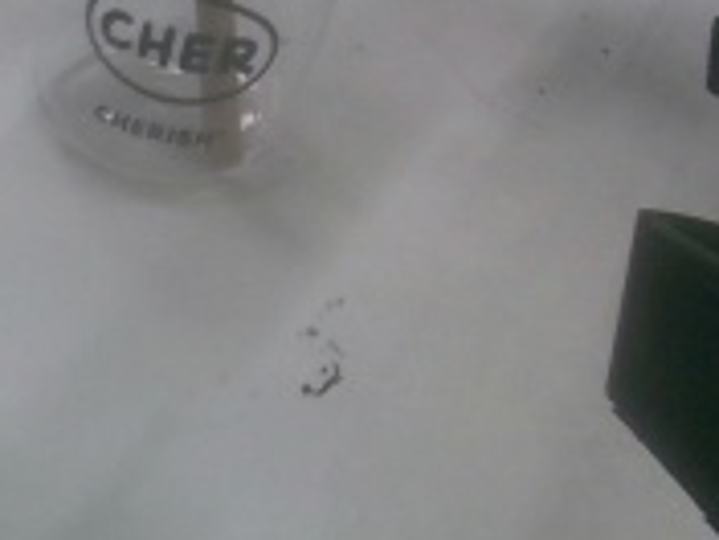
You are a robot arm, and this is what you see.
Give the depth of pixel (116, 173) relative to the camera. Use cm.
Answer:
Pixel (116, 173) lies at roughly 22.6 cm from the camera.
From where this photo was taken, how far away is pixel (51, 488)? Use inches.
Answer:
Measured from the camera, pixel (51, 488) is 6.6 in away.
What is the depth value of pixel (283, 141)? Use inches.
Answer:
Looking through the camera, pixel (283, 141) is about 10.2 in away.
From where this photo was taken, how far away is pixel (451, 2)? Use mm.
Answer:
Along the camera's viewing axis, pixel (451, 2) is 340 mm out.
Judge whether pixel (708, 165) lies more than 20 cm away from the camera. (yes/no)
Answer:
Yes
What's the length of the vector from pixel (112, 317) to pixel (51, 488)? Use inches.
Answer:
The distance separating pixel (112, 317) and pixel (51, 488) is roughly 1.7 in.
